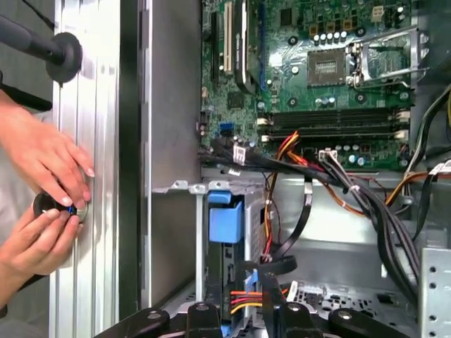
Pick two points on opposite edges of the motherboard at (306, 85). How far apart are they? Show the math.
Actual size: about 23.8 cm
Edge pixels: (202, 85), (409, 85)
Size in the image = 409 - 202 = 207 px
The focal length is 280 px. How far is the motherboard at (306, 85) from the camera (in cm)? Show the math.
Distance = focal length * actual size / size in the image = 280 * 23.8 / 207 = 32.2 cm
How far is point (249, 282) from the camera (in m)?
0.221
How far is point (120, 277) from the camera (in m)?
0.227
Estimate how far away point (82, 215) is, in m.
0.454
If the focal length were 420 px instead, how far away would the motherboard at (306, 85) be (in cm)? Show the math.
Distance = focal length * actual size / size in the image = 420 * 23.8 / 207 = 48.3 cm
